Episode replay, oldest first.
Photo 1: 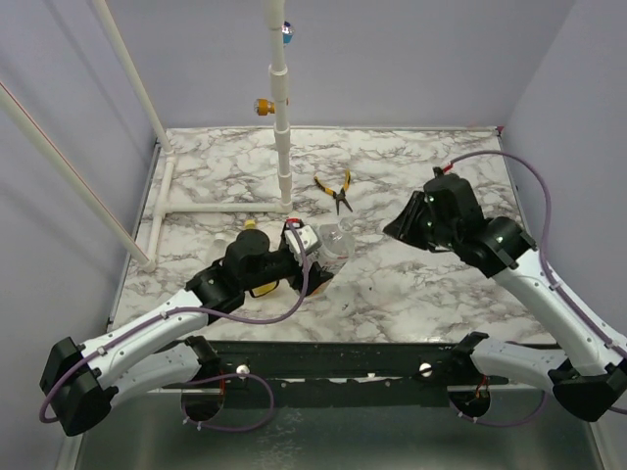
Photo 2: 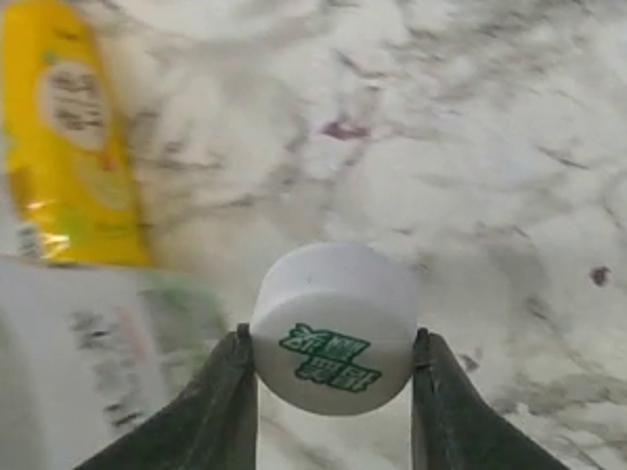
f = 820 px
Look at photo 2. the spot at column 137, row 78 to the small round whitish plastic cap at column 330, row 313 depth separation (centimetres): 35.9
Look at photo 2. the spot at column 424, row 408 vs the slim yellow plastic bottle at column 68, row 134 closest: spot at column 424, row 408
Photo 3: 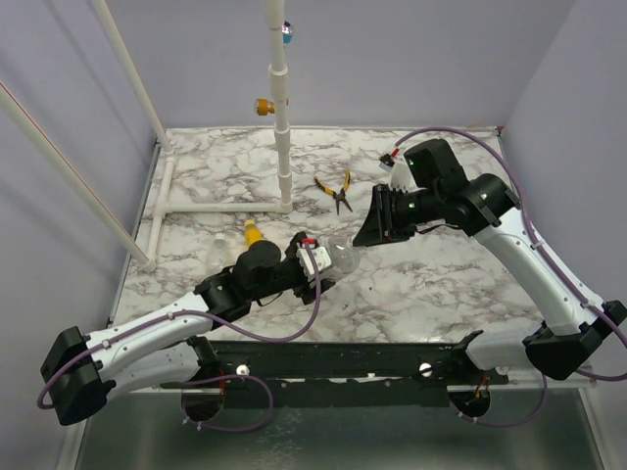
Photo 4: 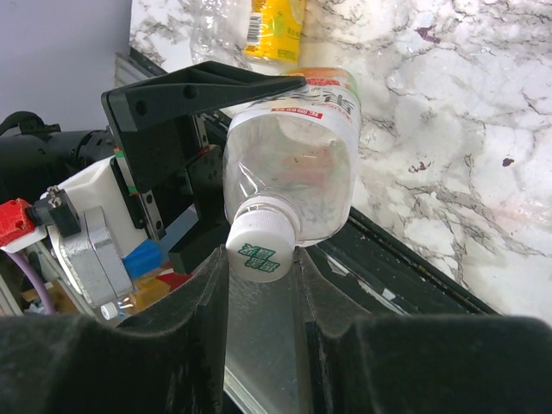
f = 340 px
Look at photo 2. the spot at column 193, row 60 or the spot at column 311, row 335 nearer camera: spot at column 311, row 335
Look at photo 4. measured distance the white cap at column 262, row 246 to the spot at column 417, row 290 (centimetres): 34.8
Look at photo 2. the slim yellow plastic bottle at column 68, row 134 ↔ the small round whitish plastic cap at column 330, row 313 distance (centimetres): 35.4
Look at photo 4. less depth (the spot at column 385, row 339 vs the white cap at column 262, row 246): spot at column 385, row 339
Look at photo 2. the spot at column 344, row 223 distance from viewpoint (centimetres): 43.0
